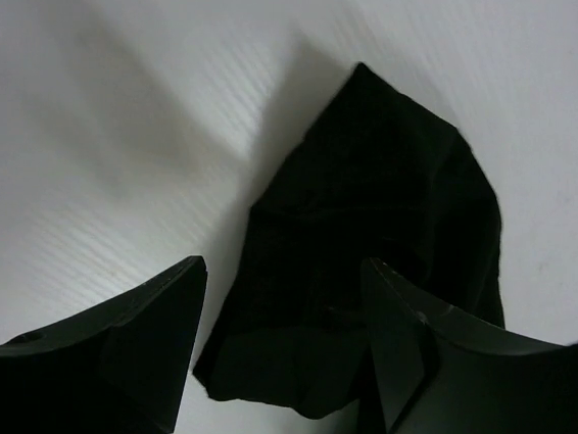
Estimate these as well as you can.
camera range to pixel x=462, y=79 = 213 mm
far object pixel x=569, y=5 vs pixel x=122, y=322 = pixel x=569, y=5
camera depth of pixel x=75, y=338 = 74 mm
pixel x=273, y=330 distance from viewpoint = 214 mm
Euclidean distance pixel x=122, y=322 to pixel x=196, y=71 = 113 mm
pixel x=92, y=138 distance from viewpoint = 159 mm
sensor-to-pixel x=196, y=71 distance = 164 mm
